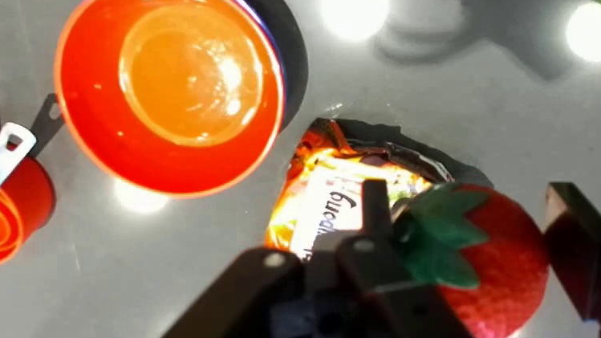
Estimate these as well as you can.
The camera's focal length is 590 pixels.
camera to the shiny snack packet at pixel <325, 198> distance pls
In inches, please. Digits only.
15.7

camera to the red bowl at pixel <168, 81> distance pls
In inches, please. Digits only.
16.4

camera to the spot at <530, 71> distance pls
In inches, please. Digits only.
14.8

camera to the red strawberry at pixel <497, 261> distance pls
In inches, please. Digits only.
5.6

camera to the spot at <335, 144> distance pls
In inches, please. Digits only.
15.3

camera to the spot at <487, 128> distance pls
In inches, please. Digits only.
15.7

